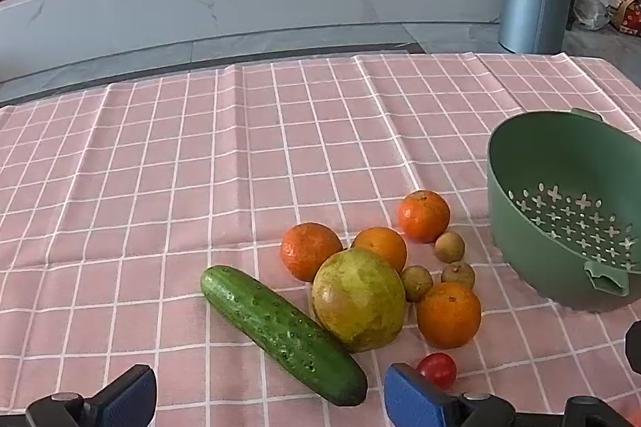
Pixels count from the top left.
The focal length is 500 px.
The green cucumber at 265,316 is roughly 3.6 cm across.
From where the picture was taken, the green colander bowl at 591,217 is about 41.1 cm away.
